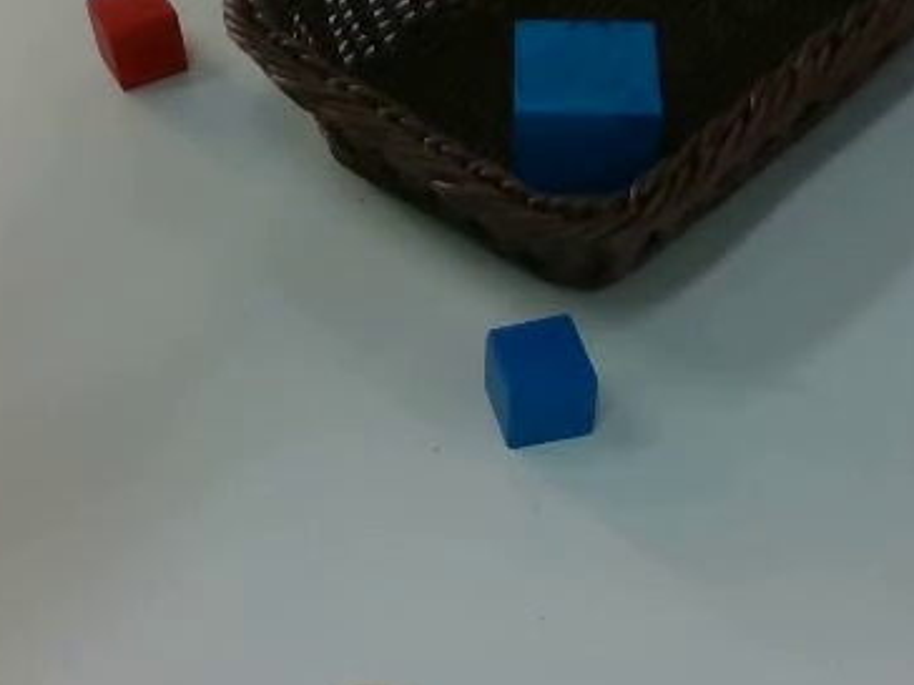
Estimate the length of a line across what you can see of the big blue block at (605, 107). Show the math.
Physical size ≈ 4.8 cm
Edges: (516, 107), (661, 107)
Size in the image = 661 − 516 = 145 px
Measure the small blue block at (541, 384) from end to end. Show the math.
Physical size ≈ 3.9 cm
Edges: (528, 321), (553, 439)
Size in the image = √((553 − 528)² + (439 − 321)²) = 121 px
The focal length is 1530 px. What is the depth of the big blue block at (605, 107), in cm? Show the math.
Depth = focal length × physical size / size in the image = 1530 × 4.8 / 145 = 50.6 cm
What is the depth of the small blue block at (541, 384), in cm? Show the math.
Depth = focal length × physical size / size in the image = 1530 × 3.9 / 121 = 49.3 cm
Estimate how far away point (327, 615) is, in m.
0.456
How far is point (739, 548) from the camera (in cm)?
46.8
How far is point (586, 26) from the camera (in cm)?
53.8
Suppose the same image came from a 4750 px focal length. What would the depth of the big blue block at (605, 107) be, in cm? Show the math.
Depth = focal length × physical size / size in the image = 4750 × 4.8 / 145 = 157.2 cm
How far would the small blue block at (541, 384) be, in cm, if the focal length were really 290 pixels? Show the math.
Depth = focal length × physical size / size in the image = 290 × 3.9 / 121 = 9.3 cm
